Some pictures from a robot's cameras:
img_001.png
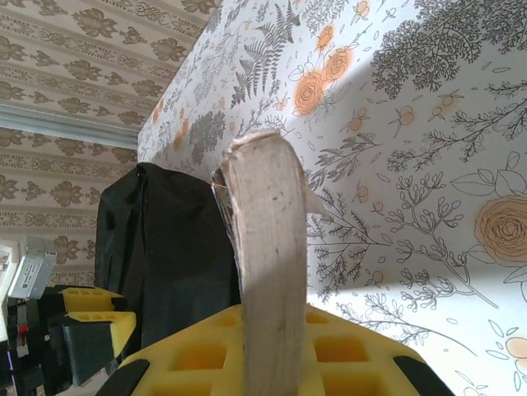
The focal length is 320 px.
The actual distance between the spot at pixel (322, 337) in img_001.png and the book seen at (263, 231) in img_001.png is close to 3.3cm.
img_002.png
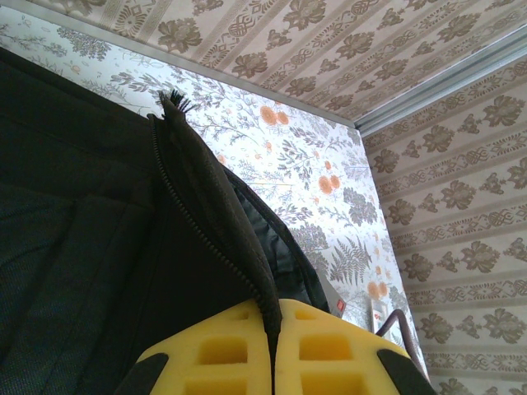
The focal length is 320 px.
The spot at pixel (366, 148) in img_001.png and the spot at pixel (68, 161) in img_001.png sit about 82.1cm from each other.
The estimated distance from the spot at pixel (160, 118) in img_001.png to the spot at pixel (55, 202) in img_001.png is 34.4cm.
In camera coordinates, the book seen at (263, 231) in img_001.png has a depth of 5.4cm.
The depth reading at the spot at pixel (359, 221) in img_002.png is 70.3cm.
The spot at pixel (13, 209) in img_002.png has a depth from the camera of 23.9cm.
